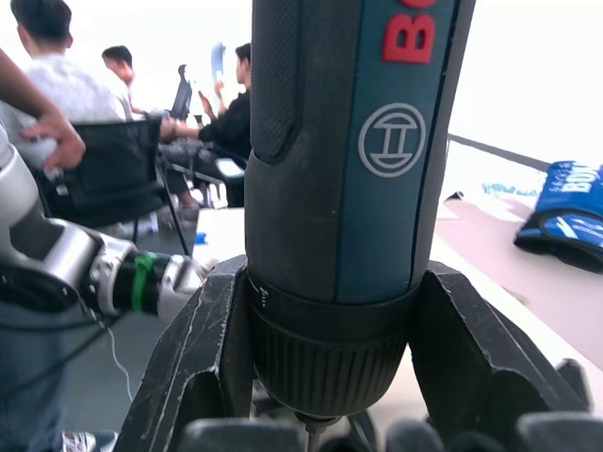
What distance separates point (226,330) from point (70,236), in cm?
31.0 cm.
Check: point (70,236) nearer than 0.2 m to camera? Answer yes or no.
No.
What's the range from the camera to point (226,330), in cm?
6.2 cm.
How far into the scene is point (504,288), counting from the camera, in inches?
18.7 in.
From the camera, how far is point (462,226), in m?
0.668 m.
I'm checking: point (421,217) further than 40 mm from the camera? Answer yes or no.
Yes.
